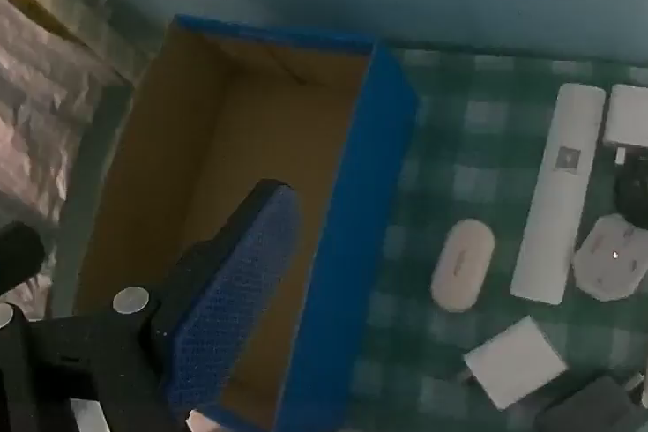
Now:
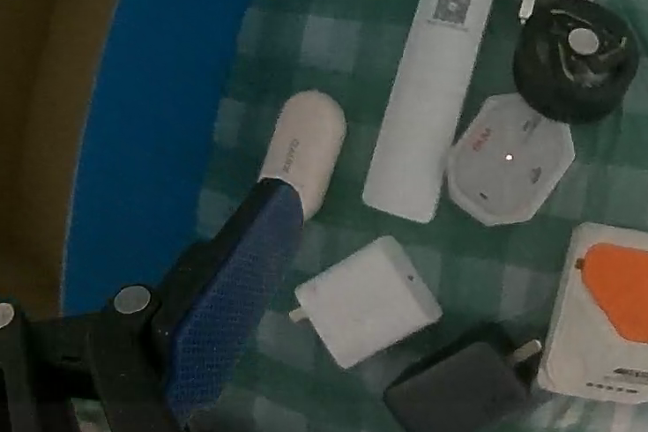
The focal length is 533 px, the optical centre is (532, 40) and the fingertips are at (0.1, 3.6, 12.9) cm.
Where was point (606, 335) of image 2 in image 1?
out of view
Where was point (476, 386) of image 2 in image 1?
[603, 405]
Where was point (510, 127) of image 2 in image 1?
[615, 235]
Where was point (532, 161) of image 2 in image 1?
[630, 257]
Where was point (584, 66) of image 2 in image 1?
out of view
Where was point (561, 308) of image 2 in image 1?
out of view
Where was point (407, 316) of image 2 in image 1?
[546, 369]
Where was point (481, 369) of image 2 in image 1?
[606, 392]
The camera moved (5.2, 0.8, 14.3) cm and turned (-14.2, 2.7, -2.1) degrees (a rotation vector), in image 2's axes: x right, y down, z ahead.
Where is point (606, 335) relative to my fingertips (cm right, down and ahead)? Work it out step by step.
In image 1: out of view, so can't triangulate
Estimated depth ≈ 22.8 cm
Right of the camera ≈ 3.5 cm
Down from the camera ≈ 14.3 cm
From the fingertips = (right, down, depth) − fingertips = (3.5, 14.3, 22.8) − (0.1, 3.6, 12.9) = (3.4, 10.7, 9.9) cm
Between the fingers? no
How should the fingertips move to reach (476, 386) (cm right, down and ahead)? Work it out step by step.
In image 1: (603, 405)
Lens distortion: too large to triangulate
Estimated depth ≈ 21.4 cm
Right of the camera ≈ -2.7 cm
Down from the camera ≈ 16.5 cm
From the fingertips = (right, down, depth) − fingertips = (-2.7, 16.5, 21.4) − (0.1, 3.6, 12.9) = (-2.8, 12.9, 8.5) cm
Between the fingers? no
